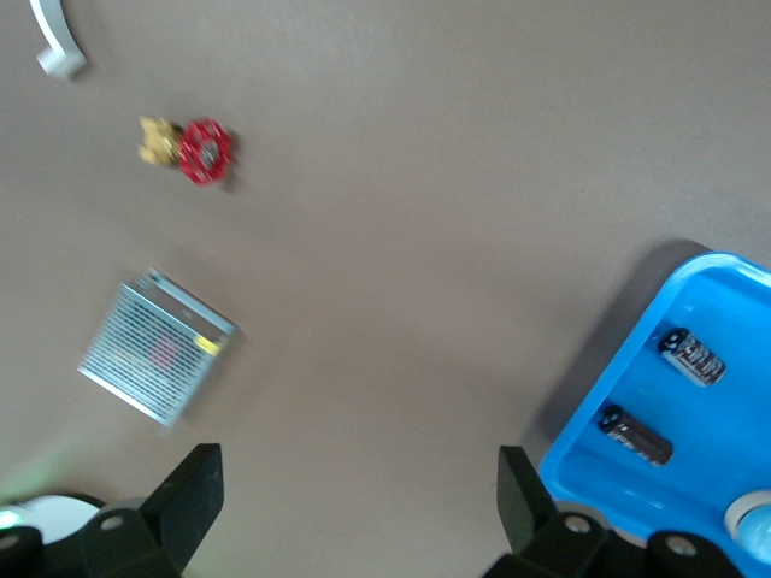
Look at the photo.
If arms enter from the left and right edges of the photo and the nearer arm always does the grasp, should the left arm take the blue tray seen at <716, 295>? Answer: no
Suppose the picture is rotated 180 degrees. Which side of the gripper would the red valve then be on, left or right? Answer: right
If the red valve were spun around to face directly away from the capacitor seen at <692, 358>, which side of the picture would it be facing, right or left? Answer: left
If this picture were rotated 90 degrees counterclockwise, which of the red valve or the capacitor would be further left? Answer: the red valve
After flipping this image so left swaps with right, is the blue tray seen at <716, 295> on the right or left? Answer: left
